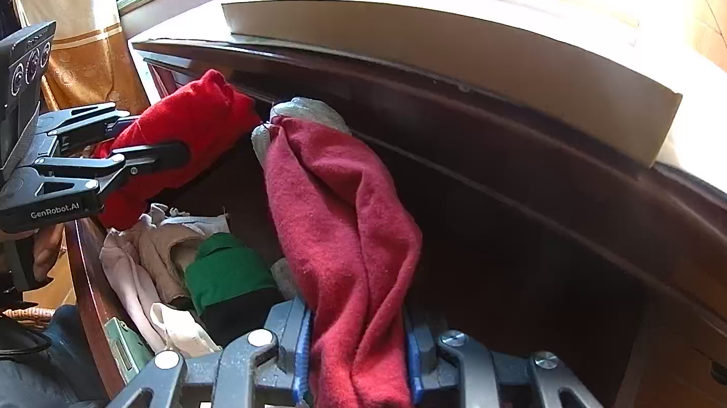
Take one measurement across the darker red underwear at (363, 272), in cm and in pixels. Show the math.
Real size ≈ 3.9 cm
Edges: (296, 286), (418, 261)
Size in the image = √((418 − 296)² + (286 − 261)²) = 125 px
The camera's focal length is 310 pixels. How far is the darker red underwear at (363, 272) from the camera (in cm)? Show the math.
Depth = focal length × real size / size in the image = 310 × 3.9 / 125 = 9.7 cm
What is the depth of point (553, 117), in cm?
9.5
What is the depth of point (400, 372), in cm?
7.7
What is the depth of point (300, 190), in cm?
10.7
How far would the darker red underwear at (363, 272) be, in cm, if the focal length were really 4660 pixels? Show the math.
Depth = focal length × real size / size in the image = 4660 × 3.9 / 125 = 145.4 cm
